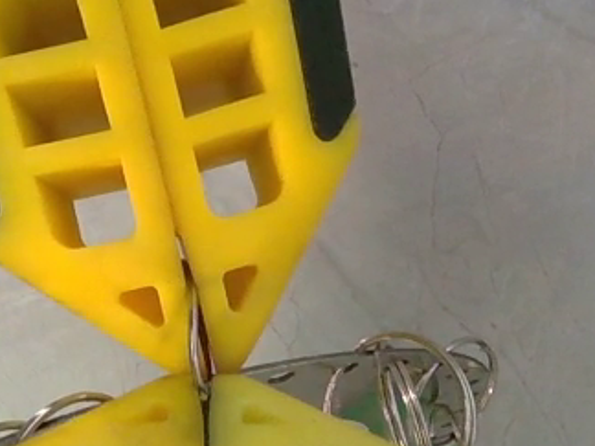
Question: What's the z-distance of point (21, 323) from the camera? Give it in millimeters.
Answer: 256

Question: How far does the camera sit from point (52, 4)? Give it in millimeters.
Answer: 83

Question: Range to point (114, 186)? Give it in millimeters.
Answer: 91

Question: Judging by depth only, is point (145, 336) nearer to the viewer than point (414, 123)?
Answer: yep

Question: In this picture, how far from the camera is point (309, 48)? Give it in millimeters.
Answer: 87

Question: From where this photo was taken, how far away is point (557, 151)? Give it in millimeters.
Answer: 345

